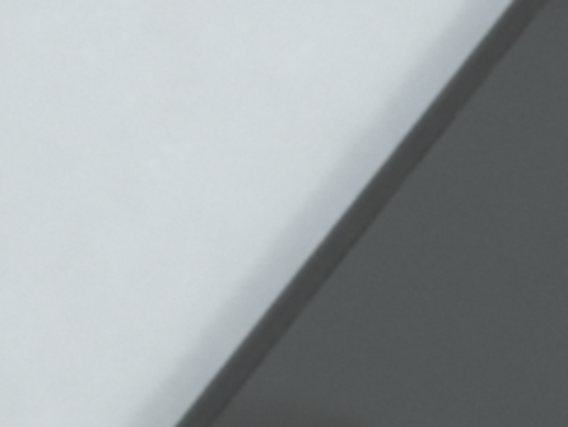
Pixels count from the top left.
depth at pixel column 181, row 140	13.8 centimeters.
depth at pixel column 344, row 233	13.3 centimeters.
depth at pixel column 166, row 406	14.1 centimeters.
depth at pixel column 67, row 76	13.6 centimeters.
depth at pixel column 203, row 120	13.8 centimeters.
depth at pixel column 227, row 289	14.0 centimeters.
